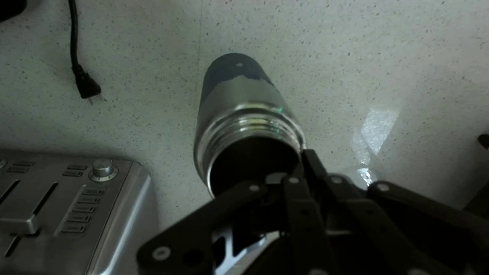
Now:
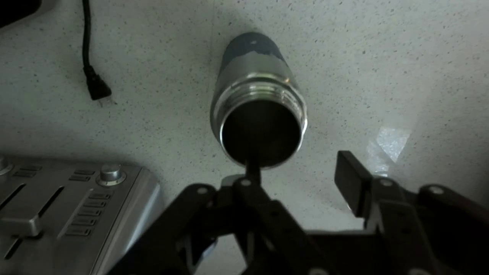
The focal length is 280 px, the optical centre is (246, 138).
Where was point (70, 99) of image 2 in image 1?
[59, 96]
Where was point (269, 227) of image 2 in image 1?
on the gripper
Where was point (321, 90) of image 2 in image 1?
[306, 89]
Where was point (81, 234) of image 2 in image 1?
[76, 230]
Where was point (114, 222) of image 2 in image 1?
[108, 218]
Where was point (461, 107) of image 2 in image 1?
[439, 106]
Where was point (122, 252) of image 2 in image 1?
[114, 249]
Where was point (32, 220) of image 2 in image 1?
[29, 220]
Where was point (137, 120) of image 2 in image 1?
[127, 117]
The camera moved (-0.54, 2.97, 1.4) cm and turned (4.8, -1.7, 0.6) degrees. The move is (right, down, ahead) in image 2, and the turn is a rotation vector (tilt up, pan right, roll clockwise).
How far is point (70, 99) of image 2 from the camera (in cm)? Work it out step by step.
In image 1: (59, 96)
Lens distortion: small
With the camera's turn undone = (59, 96) rotated by (-4.8, 1.7, -0.6) degrees = (72, 122)
Disparity in y = 122 - 99 = 23 px
Pixels from centre = 122 - 138 = -16 px
Depth = (focal length · move down - pixels from centre · move ahead) / disparity = (280 · 2.97 - (-16) · 1.4) / 23 = (831.6 - (-22.4)) / 23 = 854 / 23 = 37.1 cm
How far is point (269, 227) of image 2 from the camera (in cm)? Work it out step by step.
In image 1: it moves with the camera, so can't triangulate
Depth by eye ≈ 8.9 cm
